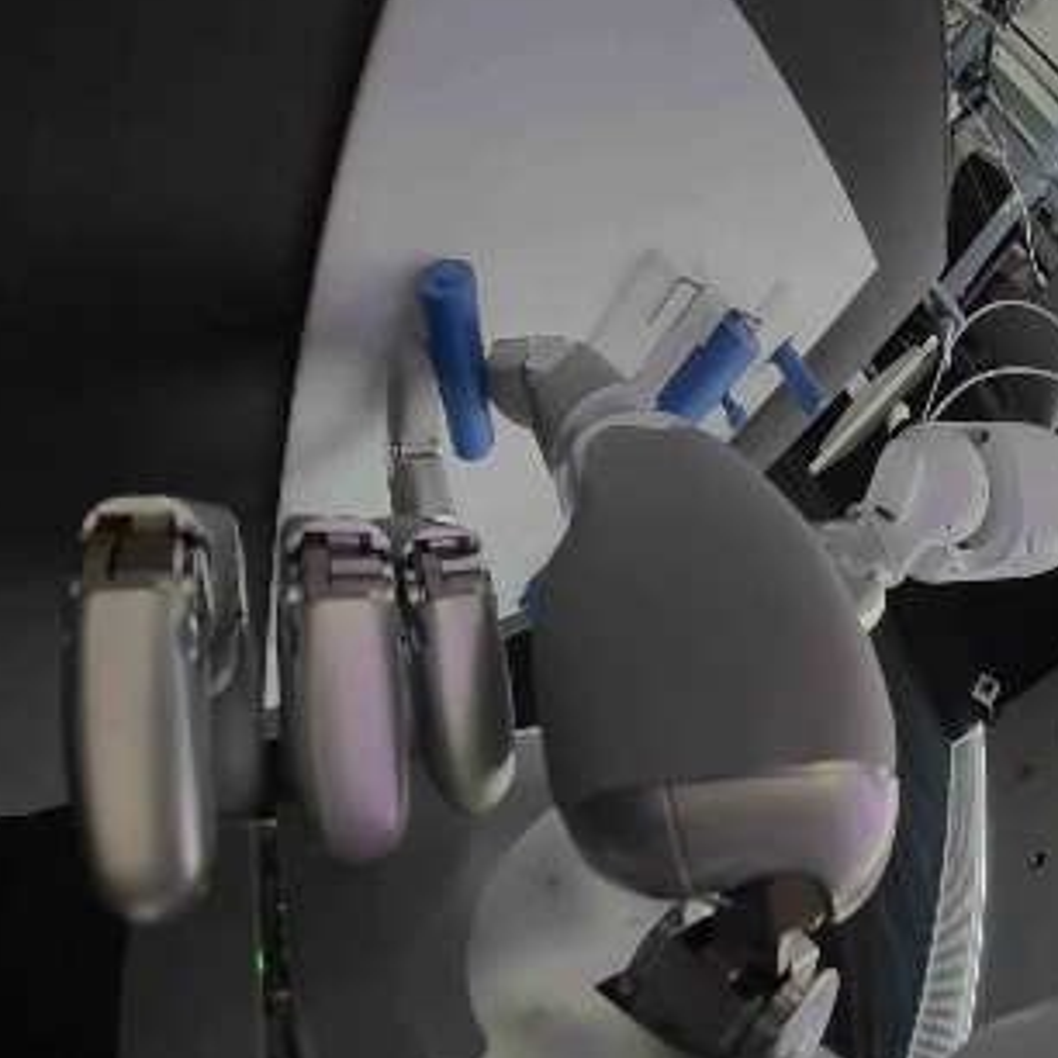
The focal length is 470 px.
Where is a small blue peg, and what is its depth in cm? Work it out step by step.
Position in the image: (451, 350)
Endpoints: (444, 260), (467, 459)
Size in pixels = √((467 − 444)² + (459 − 260)²) = 200 px
Actual size ≈ 5.2 cm
Depth = focal length × actual size / size in pixels = 470 × 5.2 / 200 = 12.2 cm
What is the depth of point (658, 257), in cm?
15.8
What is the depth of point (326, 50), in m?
0.069
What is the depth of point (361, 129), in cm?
8.0
